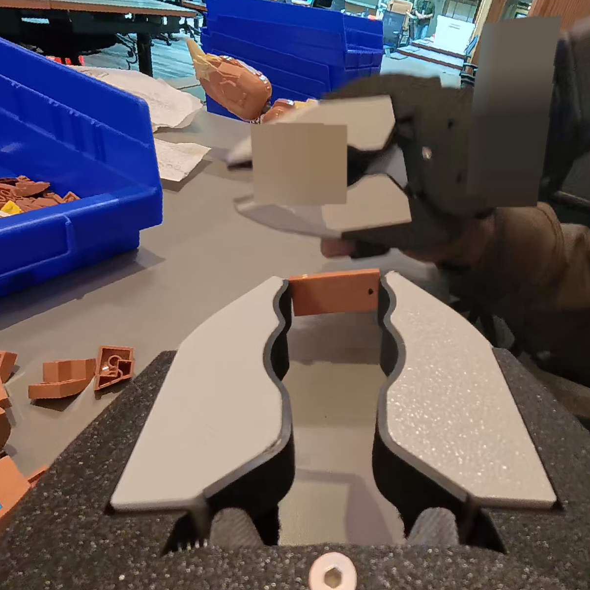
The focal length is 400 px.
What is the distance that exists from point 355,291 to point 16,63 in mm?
332

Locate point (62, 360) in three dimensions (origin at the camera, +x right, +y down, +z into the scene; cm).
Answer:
(-11.1, 3.3, 20.7)

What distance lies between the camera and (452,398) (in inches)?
3.01

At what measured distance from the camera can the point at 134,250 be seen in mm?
312

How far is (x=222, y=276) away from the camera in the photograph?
0.980 feet

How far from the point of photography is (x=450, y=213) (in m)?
0.211

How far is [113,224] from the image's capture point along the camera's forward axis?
0.872 ft

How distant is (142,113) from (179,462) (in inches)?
9.81

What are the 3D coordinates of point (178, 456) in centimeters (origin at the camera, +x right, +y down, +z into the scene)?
(-2.0, 2.8, 7.1)

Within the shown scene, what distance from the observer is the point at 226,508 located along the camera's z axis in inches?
2.60

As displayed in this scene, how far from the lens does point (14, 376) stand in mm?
210

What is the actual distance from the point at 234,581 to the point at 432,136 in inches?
8.60

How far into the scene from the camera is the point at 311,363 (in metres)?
0.239

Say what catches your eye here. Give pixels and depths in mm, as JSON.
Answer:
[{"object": "flat brick", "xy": [333, 291], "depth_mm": 141}, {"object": "bin", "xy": [19, 164], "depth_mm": 367}, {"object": "table", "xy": [191, 282], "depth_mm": 289}]
